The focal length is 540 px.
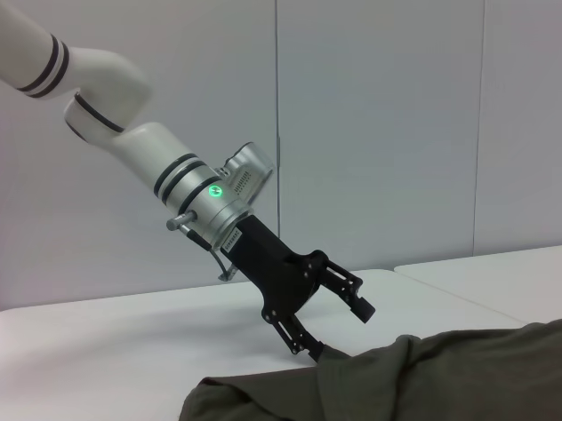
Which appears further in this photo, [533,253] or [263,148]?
[533,253]

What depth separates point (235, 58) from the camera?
31.67 inches

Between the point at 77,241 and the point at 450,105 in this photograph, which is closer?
the point at 77,241

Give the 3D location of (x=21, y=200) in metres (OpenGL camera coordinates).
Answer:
(-0.344, 0.014, -0.726)

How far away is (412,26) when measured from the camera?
0.906 metres

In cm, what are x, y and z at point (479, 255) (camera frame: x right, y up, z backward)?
(38.2, -8.6, -103.8)

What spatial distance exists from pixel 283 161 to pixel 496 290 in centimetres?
37.5

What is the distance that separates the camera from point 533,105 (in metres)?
1.028

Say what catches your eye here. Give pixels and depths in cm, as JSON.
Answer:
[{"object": "pale wall", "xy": [378, 130], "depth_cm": 91.5}]

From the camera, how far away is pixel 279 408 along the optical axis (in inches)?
16.97

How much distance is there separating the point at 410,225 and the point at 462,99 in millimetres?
245

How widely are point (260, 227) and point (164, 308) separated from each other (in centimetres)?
25.7

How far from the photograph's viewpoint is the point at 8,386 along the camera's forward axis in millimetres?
508

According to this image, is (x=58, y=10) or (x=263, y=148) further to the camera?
(x=263, y=148)

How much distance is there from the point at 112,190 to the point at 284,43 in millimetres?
339

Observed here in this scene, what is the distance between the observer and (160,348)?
595 millimetres

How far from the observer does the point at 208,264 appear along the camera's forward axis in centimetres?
83.7

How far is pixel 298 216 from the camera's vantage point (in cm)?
88.4
